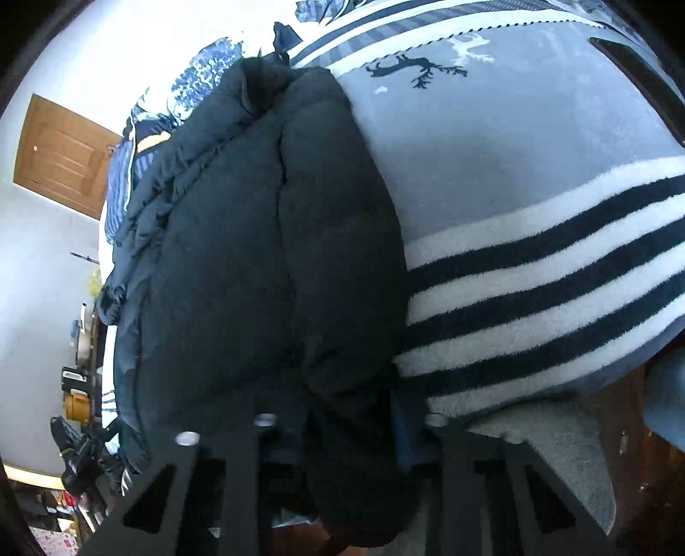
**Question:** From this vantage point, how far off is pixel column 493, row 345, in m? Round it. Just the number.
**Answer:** 0.10

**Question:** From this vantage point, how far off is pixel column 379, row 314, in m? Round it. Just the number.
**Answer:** 0.12

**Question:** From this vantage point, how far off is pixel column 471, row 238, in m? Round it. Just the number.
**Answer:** 0.11

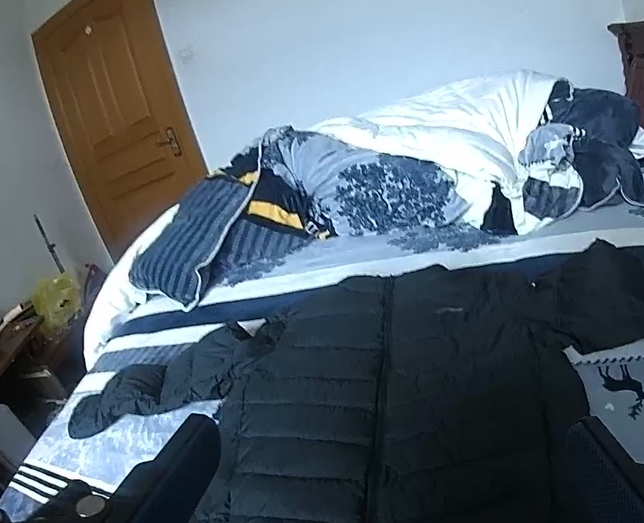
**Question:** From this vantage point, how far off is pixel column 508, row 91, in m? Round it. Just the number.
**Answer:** 1.08

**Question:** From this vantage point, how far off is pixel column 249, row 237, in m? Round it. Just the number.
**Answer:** 1.22

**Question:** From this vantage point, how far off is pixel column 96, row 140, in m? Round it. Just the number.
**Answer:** 2.39

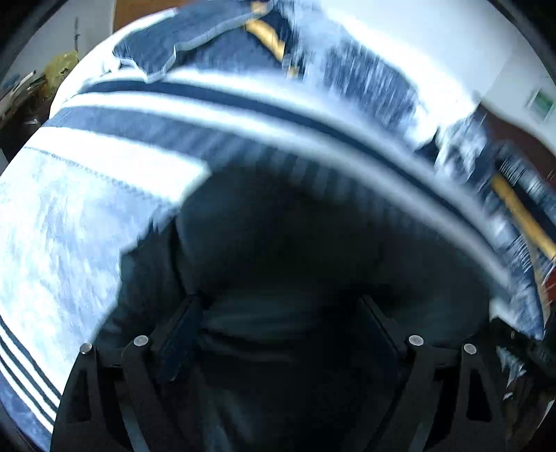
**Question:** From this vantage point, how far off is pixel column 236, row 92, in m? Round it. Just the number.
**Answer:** 0.39

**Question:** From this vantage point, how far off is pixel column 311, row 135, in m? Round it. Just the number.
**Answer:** 0.36

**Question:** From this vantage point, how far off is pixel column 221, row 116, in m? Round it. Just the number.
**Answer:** 0.33

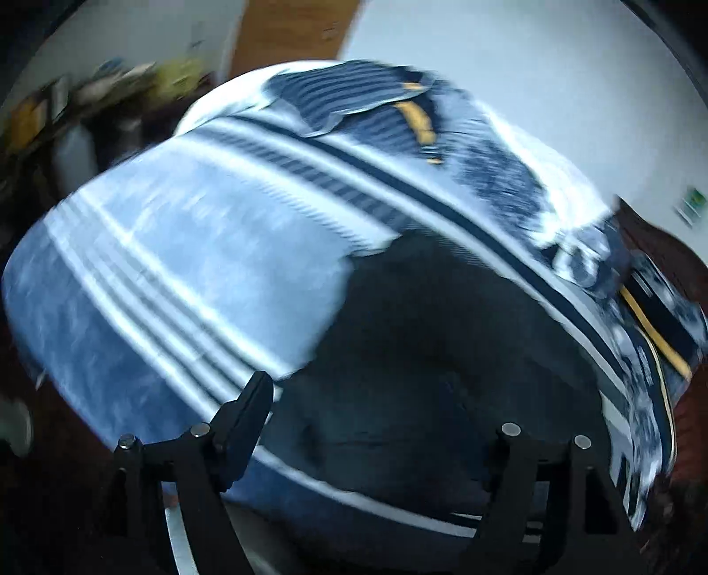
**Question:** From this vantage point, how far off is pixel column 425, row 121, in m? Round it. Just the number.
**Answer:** 0.74

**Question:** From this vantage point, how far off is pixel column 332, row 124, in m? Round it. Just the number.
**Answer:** 0.66

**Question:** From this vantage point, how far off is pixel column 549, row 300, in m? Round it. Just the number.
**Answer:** 0.58

